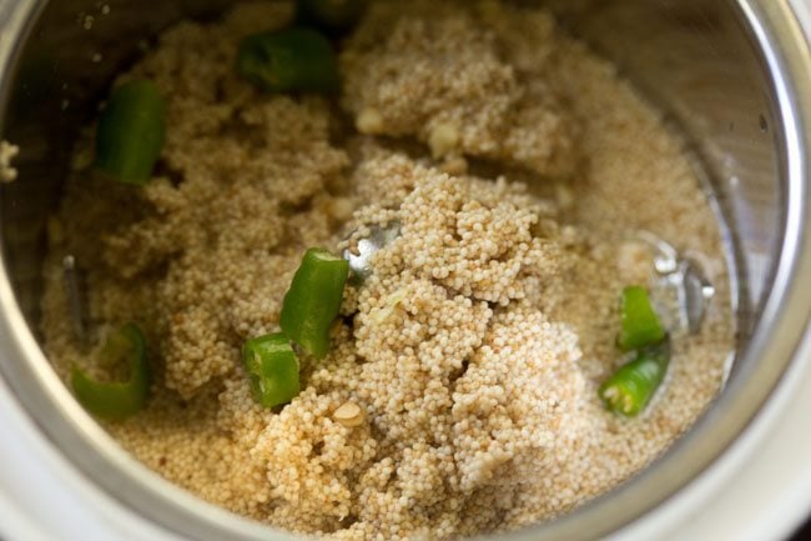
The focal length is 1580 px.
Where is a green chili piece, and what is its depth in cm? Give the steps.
Pixel: (315, 300)
Edge pixels: (303, 349), (326, 250)
Size in the image = √((326 − 303)² + (349 − 250)²) = 102 px
True size ≈ 1.5 cm
Depth = focal length × true size / size in the image = 1580 × 1.5 / 102 = 23.2 cm
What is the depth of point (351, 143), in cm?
26.8
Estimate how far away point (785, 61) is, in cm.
22.8
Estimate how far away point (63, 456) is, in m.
0.208
